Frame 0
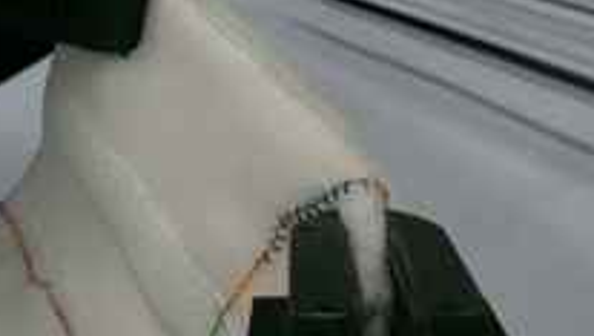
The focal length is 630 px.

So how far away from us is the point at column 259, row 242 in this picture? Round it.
0.12 m, roughly.
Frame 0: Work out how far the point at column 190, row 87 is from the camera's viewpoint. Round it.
It's about 0.15 m away.
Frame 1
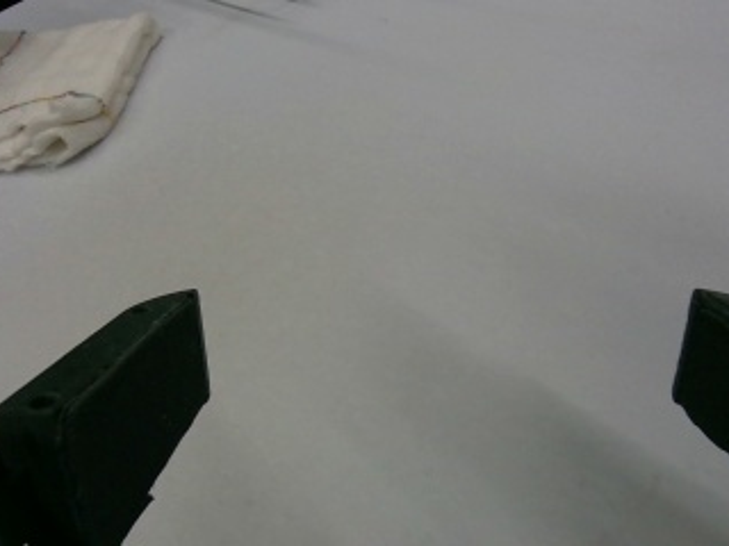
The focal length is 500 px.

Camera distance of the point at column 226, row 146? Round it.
I'd say 0.25 m.
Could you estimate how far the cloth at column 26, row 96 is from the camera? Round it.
About 0.30 m.
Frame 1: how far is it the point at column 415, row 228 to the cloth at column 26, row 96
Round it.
I'd say 0.26 m.
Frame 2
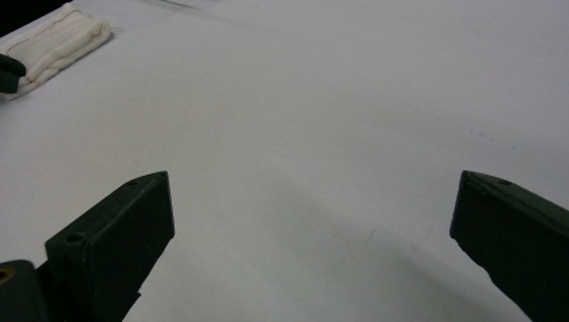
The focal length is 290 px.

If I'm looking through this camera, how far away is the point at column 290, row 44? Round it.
It's 0.25 m away.
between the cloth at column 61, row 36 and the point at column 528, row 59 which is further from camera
Farther: the cloth at column 61, row 36
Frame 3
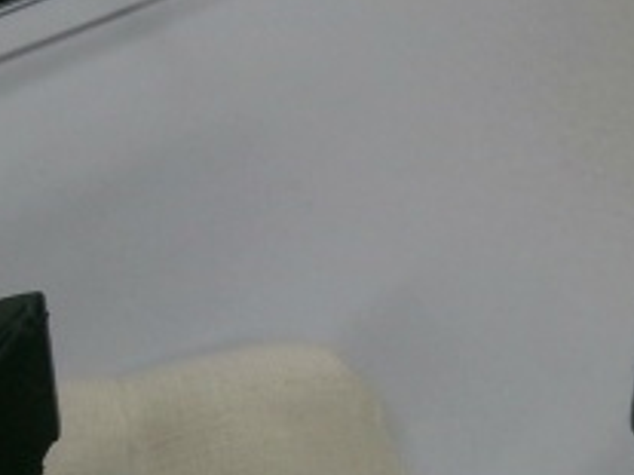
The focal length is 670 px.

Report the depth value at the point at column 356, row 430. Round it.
0.14 m.
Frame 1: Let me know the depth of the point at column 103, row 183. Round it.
About 0.26 m from the camera.
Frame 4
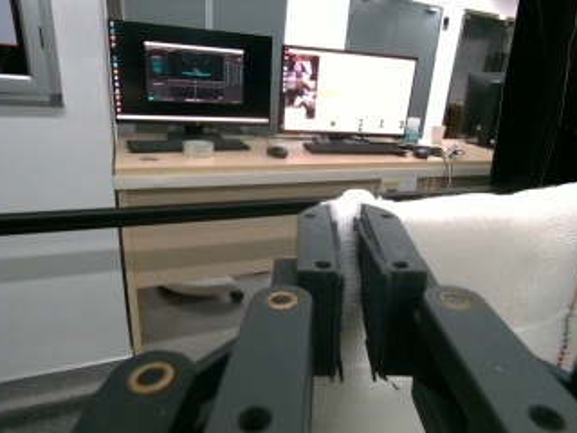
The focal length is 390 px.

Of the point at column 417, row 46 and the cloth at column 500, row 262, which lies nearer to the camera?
Pretty sure it's the cloth at column 500, row 262.
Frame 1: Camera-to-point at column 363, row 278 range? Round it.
It's roughly 0.18 m from the lens.
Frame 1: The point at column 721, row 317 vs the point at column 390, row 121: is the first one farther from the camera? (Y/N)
N
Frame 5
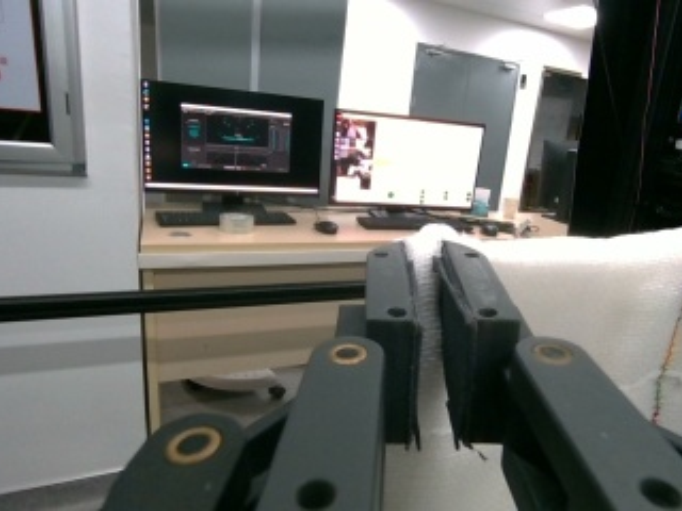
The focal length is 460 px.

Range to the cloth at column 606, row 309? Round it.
Somewhere near 0.12 m.
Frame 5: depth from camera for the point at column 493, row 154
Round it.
Estimated at 5.26 m.
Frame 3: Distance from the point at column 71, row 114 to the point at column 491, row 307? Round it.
Roughly 0.13 m.
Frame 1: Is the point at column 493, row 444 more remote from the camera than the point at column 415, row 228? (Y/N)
N
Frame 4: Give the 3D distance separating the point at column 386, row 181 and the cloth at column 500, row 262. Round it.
It's about 1.44 m.
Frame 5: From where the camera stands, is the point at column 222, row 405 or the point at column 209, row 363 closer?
It looks like the point at column 209, row 363 is nearer.
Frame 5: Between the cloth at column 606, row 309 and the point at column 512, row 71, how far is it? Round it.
~5.69 m
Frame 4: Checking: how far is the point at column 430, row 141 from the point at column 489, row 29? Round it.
That's roughly 4.41 m.
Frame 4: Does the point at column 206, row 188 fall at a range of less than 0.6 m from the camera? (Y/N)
N
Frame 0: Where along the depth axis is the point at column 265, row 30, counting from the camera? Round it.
It's 0.32 m away.
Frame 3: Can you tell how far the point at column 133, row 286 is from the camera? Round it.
Roughly 0.16 m.
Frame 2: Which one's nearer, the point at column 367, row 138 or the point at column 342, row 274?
I'd say the point at column 342, row 274.
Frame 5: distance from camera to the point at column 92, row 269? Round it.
Close to 1.18 m.
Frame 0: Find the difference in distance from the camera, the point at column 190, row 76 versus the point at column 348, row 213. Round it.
Something like 0.04 m.
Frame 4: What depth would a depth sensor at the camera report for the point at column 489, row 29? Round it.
That's 5.30 m.
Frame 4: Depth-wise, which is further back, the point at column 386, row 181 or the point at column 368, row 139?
The farther one is the point at column 368, row 139.
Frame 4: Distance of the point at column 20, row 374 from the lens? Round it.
Somewhere near 1.24 m.
